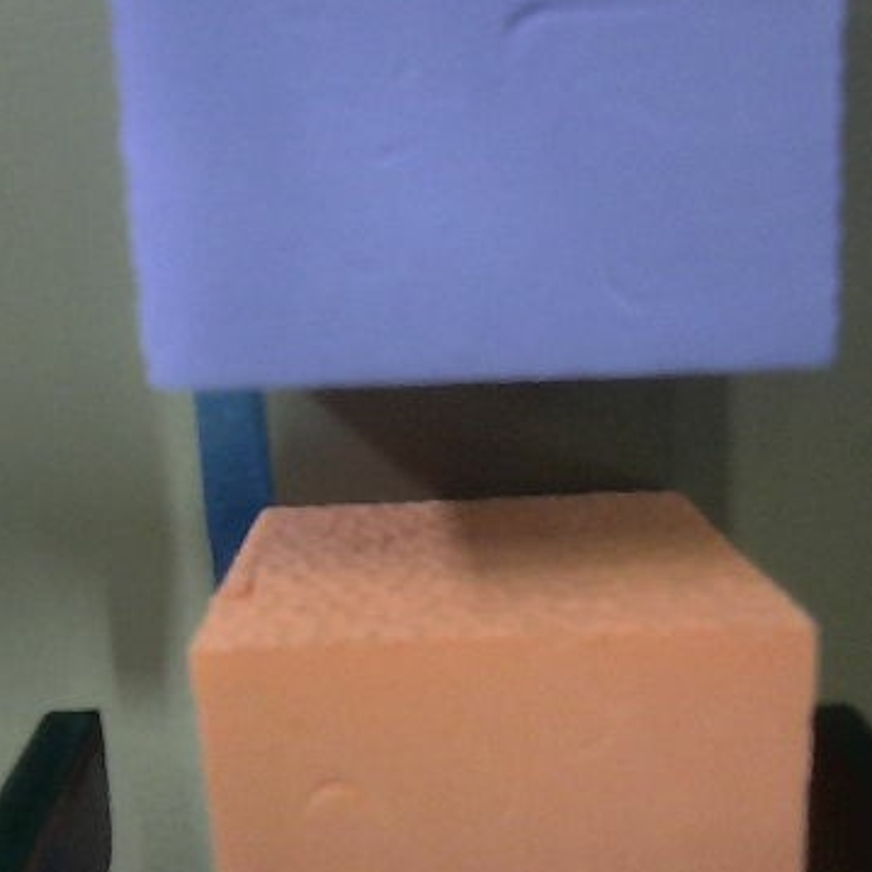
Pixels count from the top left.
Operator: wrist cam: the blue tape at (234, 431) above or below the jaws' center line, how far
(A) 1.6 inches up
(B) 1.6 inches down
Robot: A
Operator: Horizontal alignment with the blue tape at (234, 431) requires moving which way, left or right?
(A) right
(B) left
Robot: B
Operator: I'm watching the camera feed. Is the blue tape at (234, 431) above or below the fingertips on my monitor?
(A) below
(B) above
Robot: B
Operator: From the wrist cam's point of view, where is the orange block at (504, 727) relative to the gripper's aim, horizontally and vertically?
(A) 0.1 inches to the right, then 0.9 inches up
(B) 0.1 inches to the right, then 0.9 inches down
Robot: A
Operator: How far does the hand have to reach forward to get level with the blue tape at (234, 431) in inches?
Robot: 0.5 inches
